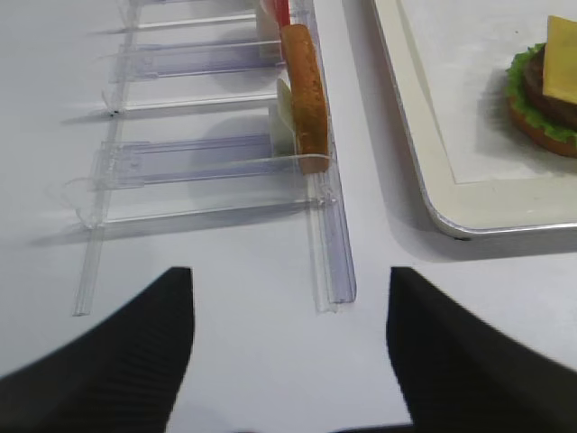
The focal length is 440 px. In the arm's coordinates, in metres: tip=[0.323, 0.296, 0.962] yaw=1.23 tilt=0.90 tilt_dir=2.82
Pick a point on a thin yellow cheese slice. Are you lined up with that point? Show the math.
Thin yellow cheese slice: pixel (560, 76)
Going straight down, the gripper lands at: (296, 382)
Error right in the image ~ 0.186 m
Error up in the image ~ 0.187 m
Image right, in the arm's axes = (cos(yaw), sin(yaw)) = (cos(1.23), sin(1.23)) = (0.334, 0.942)
Image up, in the arm's axes = (-sin(yaw), cos(yaw)) = (-0.942, 0.334)
Move = error right * image right + error up * image up = 0.186 * (0.334, 0.942) + 0.187 * (-0.942, 0.334) = (-0.114, 0.238) m
Goal = tip + move = (0.323, 0.296) + (-0.114, 0.238) = (0.209, 0.534) m
Length of the move = sqrt((-0.114)**2 + 0.238**2) = 0.264 m
Lined up (within 0.02 m)? 0.264 >= 0.02, so no
